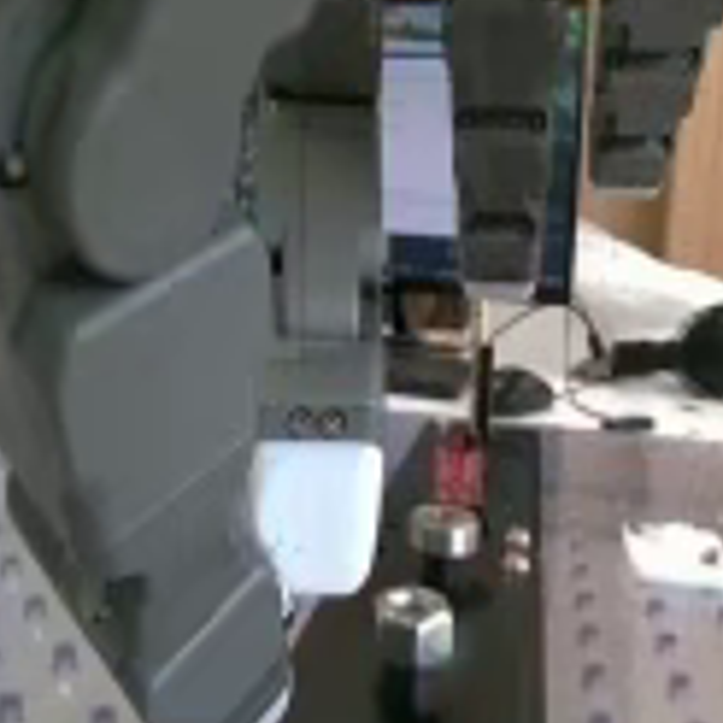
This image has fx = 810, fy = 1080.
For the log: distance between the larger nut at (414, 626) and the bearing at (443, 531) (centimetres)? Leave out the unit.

7.0

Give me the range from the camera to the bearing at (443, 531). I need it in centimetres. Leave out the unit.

25.8

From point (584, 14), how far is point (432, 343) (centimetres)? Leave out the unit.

41.5

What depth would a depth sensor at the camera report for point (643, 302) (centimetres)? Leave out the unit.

117.6

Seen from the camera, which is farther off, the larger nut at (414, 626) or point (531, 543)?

point (531, 543)

